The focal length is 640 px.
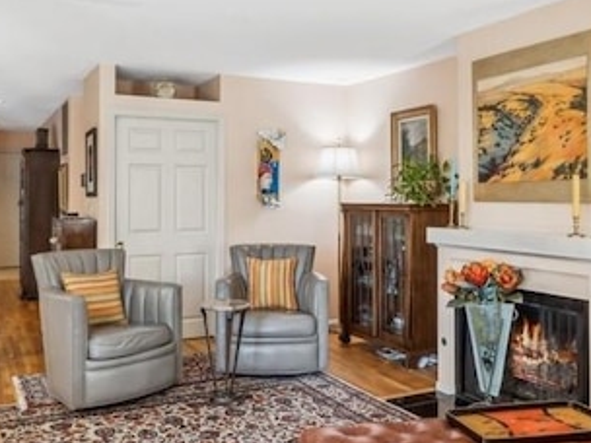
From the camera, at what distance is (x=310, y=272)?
15.9 feet

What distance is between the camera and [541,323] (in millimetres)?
3707

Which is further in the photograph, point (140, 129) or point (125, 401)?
point (140, 129)

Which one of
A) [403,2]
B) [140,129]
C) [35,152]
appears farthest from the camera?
[35,152]

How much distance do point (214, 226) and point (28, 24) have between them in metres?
2.42

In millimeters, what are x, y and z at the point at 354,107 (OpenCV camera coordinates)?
(587, -1122, 6255)

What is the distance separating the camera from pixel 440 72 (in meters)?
5.14

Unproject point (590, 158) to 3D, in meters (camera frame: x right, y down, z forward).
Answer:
(1.58, -0.34, 3.39)

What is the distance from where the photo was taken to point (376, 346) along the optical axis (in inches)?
214

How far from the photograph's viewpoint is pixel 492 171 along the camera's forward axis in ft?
13.2

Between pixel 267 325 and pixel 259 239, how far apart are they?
174 cm

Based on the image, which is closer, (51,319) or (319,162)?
(51,319)

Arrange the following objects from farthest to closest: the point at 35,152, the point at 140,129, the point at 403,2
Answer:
the point at 35,152
the point at 140,129
the point at 403,2

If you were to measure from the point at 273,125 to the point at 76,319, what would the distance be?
290 centimetres

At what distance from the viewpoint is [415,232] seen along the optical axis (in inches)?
190

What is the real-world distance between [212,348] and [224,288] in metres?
0.53

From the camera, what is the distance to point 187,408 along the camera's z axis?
386 centimetres

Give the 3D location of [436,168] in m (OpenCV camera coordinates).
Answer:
(1.11, -0.42, 5.00)

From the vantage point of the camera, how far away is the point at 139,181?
5609 mm

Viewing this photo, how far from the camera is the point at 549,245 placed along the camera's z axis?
11.3 feet

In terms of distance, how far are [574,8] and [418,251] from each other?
81.3 inches

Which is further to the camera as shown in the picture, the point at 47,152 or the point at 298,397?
the point at 47,152

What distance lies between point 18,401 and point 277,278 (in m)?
1.85
